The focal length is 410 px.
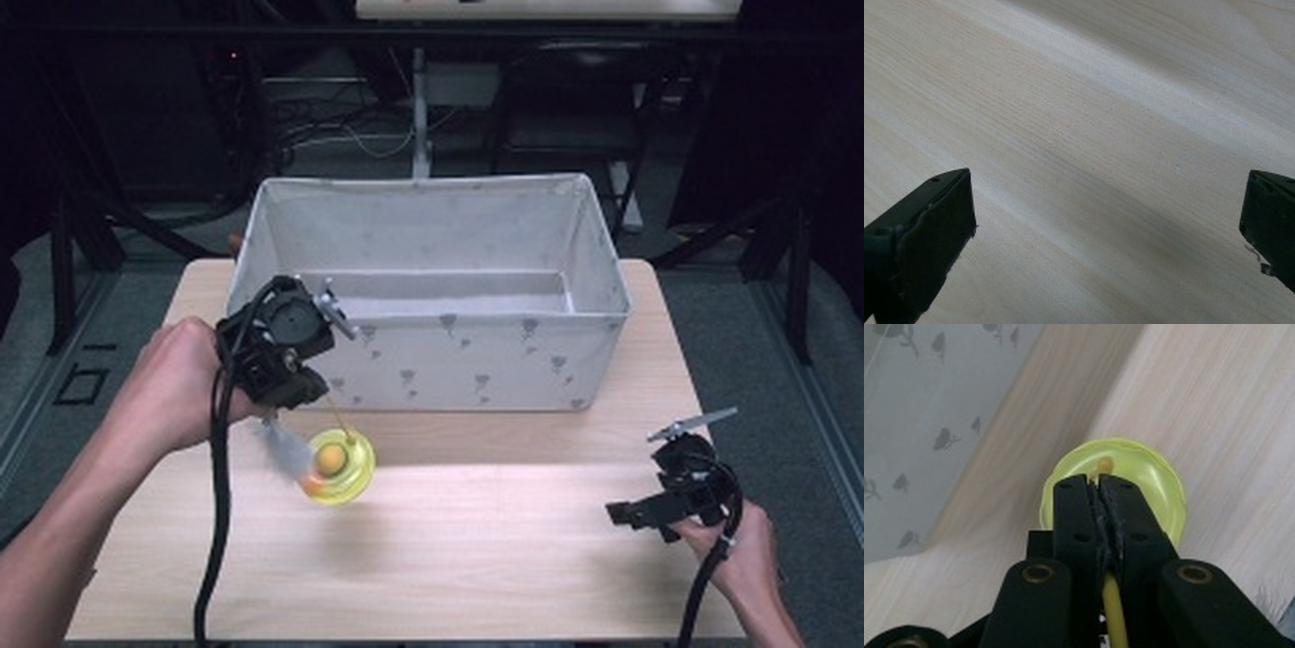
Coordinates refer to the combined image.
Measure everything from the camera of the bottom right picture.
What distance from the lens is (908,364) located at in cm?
22.2

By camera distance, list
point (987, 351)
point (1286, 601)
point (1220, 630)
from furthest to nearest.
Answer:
point (1286, 601), point (987, 351), point (1220, 630)

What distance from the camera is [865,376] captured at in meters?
0.20

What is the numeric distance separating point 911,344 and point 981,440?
0.16m

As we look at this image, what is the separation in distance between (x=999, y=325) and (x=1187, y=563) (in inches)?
10.11

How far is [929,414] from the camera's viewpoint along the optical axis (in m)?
0.27

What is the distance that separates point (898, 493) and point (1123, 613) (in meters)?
0.24

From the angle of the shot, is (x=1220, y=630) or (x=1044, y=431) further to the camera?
(x=1044, y=431)

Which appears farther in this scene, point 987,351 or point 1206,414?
point 1206,414

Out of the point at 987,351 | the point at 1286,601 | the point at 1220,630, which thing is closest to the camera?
the point at 1220,630

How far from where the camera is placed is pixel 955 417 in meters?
0.30

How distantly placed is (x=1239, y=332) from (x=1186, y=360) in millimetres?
46

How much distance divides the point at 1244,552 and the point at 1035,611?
306mm

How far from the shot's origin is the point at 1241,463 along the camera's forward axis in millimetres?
337

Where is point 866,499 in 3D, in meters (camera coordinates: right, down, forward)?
(-0.134, 0.008, 0.250)

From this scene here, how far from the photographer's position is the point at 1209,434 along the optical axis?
1.117 feet

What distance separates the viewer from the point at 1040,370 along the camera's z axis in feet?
1.19

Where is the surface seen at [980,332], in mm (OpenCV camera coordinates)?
(-66, -102, 271)

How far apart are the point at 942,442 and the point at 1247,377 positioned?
0.24 meters

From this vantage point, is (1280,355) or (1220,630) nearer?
(1220,630)

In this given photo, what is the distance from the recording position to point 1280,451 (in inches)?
13.07

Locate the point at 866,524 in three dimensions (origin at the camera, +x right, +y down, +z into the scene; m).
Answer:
(-0.142, 0.025, 0.266)

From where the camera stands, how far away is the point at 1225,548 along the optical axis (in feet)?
1.11
